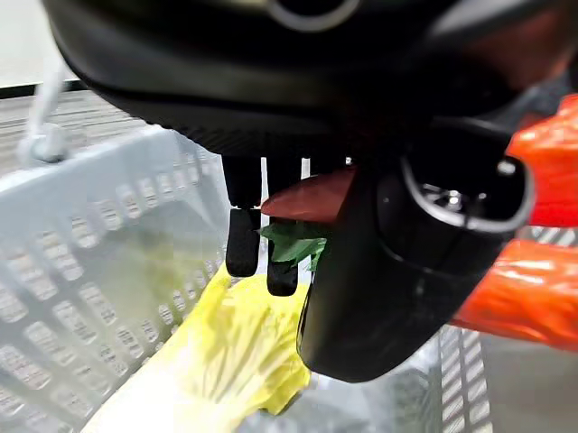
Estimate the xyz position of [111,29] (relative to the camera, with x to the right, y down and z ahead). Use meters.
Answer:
(-0.030, -0.031, 0.042)

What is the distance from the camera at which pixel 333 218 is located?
0.088 meters

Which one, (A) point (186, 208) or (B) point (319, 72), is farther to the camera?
(A) point (186, 208)

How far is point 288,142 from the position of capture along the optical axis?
0.205ft

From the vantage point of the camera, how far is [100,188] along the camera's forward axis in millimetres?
171

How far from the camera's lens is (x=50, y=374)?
164mm

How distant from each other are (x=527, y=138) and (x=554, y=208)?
2.0 cm

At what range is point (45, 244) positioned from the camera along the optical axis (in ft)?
0.500

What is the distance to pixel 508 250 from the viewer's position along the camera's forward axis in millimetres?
89

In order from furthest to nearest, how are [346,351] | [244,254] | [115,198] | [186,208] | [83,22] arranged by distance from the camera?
[186,208]
[115,198]
[244,254]
[346,351]
[83,22]

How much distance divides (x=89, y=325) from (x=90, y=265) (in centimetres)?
4.2

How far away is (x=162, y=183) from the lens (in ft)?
0.696

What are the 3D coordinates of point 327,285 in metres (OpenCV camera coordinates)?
(0.006, 0.015, 0.072)

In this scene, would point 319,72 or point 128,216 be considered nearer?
point 319,72

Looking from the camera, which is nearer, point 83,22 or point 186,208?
point 83,22

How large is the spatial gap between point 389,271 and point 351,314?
1.9cm

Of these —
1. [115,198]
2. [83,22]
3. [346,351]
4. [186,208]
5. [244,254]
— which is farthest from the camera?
[186,208]

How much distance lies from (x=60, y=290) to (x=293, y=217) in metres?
0.160

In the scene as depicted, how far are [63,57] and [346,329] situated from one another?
0.084 metres

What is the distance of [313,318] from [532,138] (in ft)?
0.256

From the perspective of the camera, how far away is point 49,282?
158mm

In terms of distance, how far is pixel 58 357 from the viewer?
6.59 inches

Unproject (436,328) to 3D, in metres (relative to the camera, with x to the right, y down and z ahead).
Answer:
(0.032, 0.024, 0.065)
